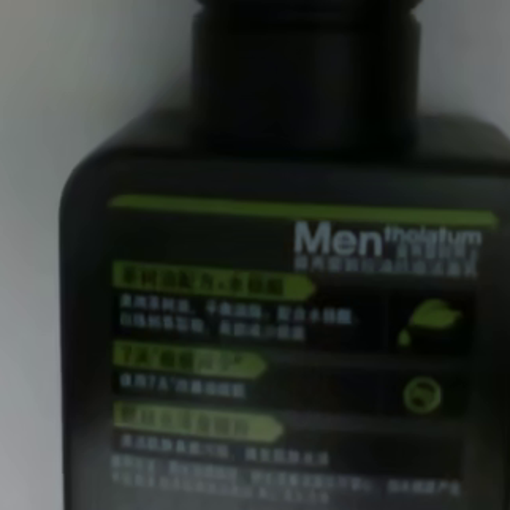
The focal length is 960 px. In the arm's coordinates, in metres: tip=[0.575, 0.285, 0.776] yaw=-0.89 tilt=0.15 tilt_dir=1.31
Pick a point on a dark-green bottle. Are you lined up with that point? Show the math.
Dark-green bottle: at (293, 338)
Spot straight below the gripper: (276, 410)
Offset right in the image ≈ 0.002 m
Offset up in the image ≈ 0.011 m
Image right, in the arm's axes = (cos(yaw), sin(yaw)) = (cos(-0.89), sin(-0.89)) = (0.629, -0.777)
Image up, in the arm's axes = (-sin(yaw), cos(yaw)) = (0.777, 0.629)
Move = offset right × image right + offset up × image up = 0.002 × (0.629, -0.777) + 0.011 × (0.777, 0.629) = (0.010, 0.005) m
Goal = tip + move = (0.575, 0.285) + (0.010, 0.005) = (0.585, 0.290) m
Length of the move = √(0.010² + 0.005²) = 0.011 m
Lined up (within 0.02 m)? 0.011 < 0.02, so yes
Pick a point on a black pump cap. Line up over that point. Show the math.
Black pump cap: at (306, 7)
Spot straight below the gripper: (276, 410)
Offset right in the image ≈ 0.003 m
Offset up in the image ≈ 0.053 m
Image right, in the arm's axes = (cos(yaw), sin(yaw)) = (cos(-0.89), sin(-0.89)) = (0.629, -0.777)
Image up, in the arm's axes = (-sin(yaw), cos(yaw)) = (0.777, 0.629)
Move = offset right × image right + offset up × image up = 0.003 × (0.629, -0.777) + 0.053 × (0.777, 0.629) = (0.043, 0.031) m
Goal = tip + move = (0.575, 0.285) + (0.043, 0.031) = (0.618, 0.316) m
Length of the move = √(0.043² + 0.031²) = 0.053 m
Lined up to begin with (within 0.02 m)? 0.053 ≥ 0.02, so no
